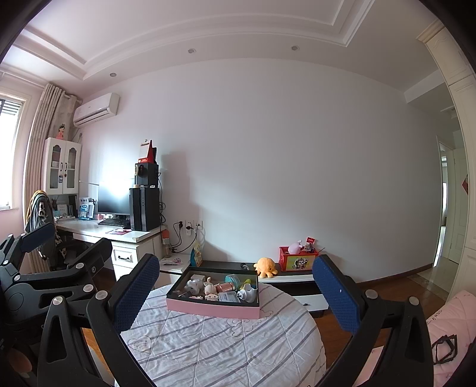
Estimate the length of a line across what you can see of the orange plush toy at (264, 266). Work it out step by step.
Physical span ≈ 18.3 cm
Edges: (260, 258), (271, 278)
Span in pixels = √((271 - 260)² + (278 - 258)²) = 23 px
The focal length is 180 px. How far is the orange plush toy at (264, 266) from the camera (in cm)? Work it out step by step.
Distance = focal length × physical span / span in pixels = 180 × 18.3 / 23 = 143.2 cm
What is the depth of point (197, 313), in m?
0.472
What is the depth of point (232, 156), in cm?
167.4
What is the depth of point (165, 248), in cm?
161.6
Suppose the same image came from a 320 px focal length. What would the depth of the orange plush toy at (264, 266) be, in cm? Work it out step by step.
Distance = focal length × physical span / span in pixels = 320 × 18.3 / 23 = 254.6 cm
